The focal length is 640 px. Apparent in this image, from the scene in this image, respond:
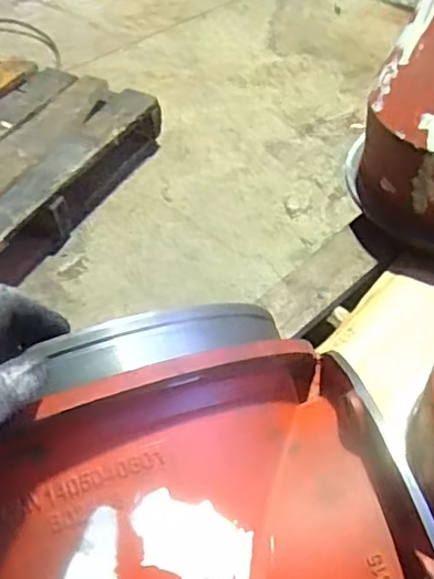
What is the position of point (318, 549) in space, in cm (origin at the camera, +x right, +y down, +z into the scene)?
(6.5, 16.7, 39.1)

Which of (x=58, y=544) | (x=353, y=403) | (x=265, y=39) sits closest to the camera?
(x=58, y=544)

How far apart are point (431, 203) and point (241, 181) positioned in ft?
1.51

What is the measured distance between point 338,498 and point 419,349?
0.49m

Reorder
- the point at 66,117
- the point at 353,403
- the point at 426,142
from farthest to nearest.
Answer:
the point at 66,117, the point at 426,142, the point at 353,403

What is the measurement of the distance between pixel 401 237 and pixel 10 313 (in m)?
0.68

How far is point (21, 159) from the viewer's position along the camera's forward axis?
1162mm

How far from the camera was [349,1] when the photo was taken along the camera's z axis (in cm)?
174.4

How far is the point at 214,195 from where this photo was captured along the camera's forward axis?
1258 mm

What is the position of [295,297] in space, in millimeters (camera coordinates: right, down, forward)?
(112, 13, 907)

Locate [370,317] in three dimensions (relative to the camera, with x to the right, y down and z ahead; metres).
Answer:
(0.213, 0.039, 0.874)

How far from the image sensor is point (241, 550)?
0.39 m

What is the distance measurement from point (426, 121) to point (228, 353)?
1.886 ft

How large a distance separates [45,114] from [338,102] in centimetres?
59.3

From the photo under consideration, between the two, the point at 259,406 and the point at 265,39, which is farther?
the point at 265,39

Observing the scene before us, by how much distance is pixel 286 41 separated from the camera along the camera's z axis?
5.311ft

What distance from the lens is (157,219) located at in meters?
1.19

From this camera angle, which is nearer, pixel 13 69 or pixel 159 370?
pixel 159 370

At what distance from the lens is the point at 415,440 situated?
61.1cm

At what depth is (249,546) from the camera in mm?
391

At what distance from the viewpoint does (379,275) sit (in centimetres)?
93.8

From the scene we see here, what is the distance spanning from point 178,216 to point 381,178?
40.8 centimetres
